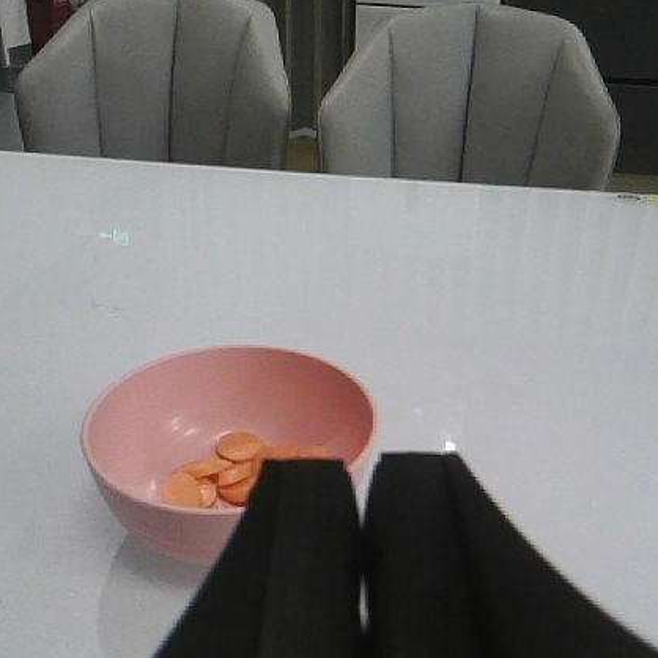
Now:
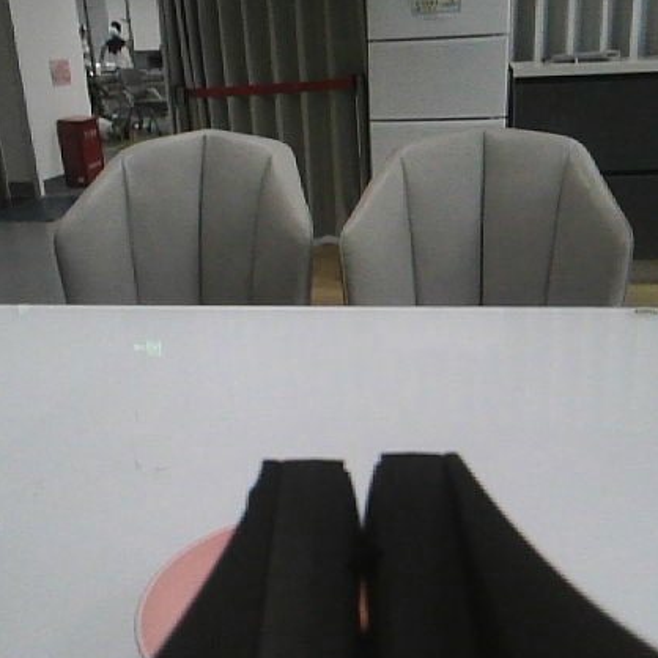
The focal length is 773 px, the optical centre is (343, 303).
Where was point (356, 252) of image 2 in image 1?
[335, 124]
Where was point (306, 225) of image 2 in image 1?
[283, 95]
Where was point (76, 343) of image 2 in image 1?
[33, 188]
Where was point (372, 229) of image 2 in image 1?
[353, 102]
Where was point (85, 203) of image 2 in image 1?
[49, 54]
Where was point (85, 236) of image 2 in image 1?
[48, 91]
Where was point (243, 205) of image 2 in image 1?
[218, 68]
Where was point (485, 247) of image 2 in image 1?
[468, 131]
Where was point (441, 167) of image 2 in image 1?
[430, 42]
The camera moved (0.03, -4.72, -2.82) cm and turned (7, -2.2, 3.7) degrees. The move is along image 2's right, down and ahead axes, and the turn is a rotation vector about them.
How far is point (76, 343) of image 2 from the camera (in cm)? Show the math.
In image 1: (33, 188)
Lens distortion: small
Without the rotation = (33, 188) rotated by (-7, 2.2, -3.7) degrees = (66, 303)
Shift in y = 303 - 343 = -40 px
Pixels from centre = 303 - 303 = 0 px
Depth = (focal length * move down - pixels from centre * move ahead) / shift = (773 * (-4.72) - 0 * (-2.82)) / (-40) = (-3648.56 - 0) / (-40) = -3648.56 / (-40) = 91.2 cm
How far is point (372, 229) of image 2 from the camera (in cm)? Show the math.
In image 1: (353, 102)
Lens distortion: small
Without the rotation = (353, 102) rotated by (-7, 2.2, -3.7) degrees = (372, 199)
Shift in y = 199 - 229 = -30 px
Pixels from centre = 199 - 303 = -104 px
Depth = (focal length * move down - pixels from centre * move ahead) / shift = (773 * (-4.72) - (-104) * (-2.82)) / (-30) = (-3648.56 - 293.28) / (-30) = -3941.84 / (-30) = 131.4 cm
